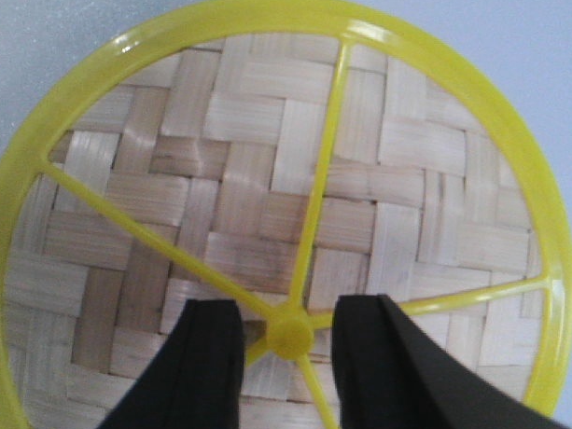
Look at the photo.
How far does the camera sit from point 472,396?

73mm

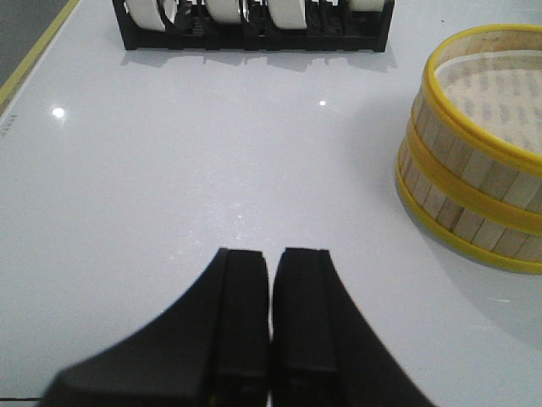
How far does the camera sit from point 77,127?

522mm

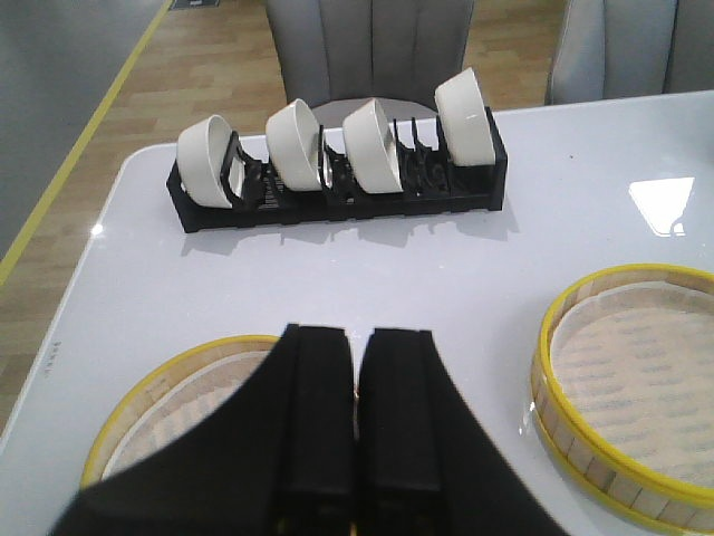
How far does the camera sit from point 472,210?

686mm

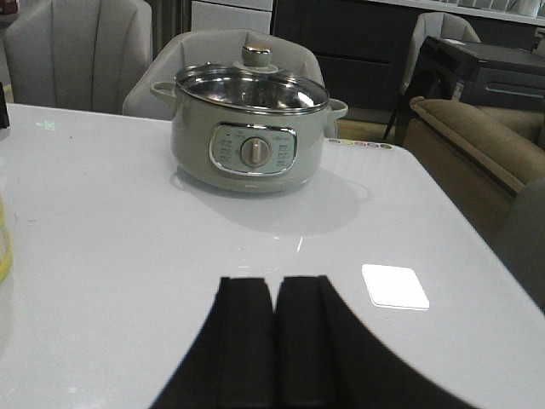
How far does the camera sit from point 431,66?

2100mm

